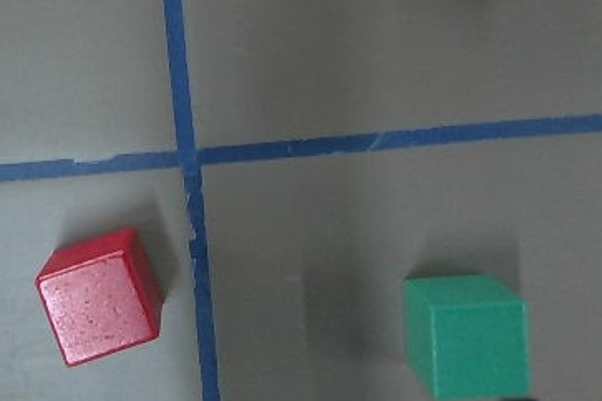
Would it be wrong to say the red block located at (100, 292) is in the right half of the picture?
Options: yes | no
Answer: yes
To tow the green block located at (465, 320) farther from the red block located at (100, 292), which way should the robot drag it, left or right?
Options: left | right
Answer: right
